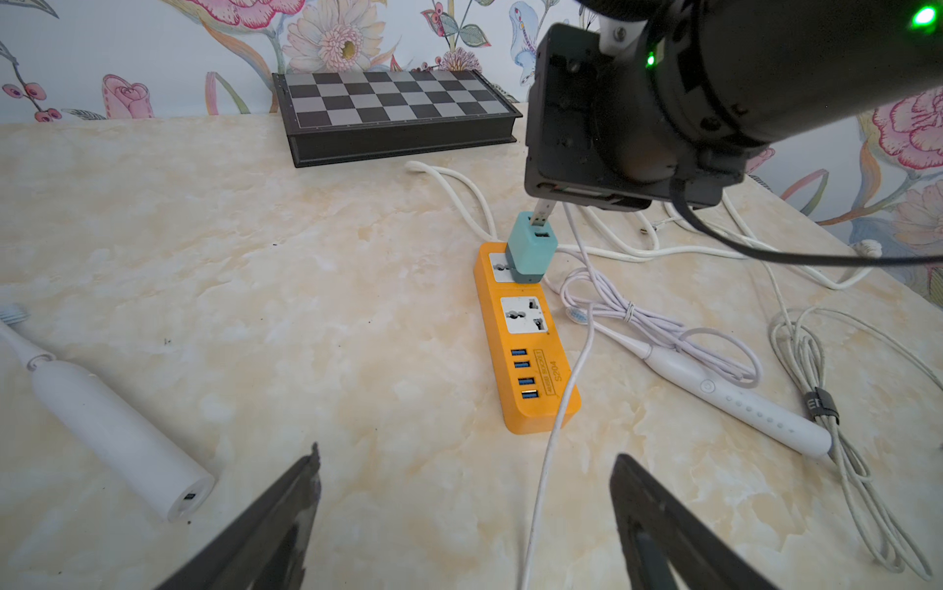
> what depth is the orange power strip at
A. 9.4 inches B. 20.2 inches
A
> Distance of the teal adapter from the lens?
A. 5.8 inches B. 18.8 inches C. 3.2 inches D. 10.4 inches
D
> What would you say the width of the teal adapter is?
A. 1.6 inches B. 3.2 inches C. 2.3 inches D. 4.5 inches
A
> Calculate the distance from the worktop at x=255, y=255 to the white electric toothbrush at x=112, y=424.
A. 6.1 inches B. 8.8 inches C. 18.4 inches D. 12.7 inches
A
